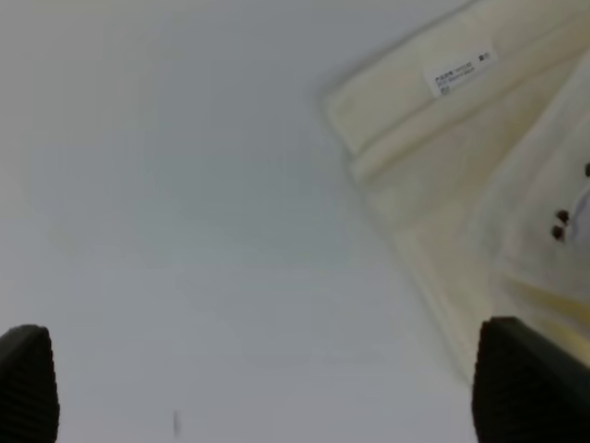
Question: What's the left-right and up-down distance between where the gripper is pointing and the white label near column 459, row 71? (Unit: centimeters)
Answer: Jog 8.0 cm to the right and 1.6 cm up.

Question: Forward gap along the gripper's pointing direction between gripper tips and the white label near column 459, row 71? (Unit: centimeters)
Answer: 15.5 cm ahead.

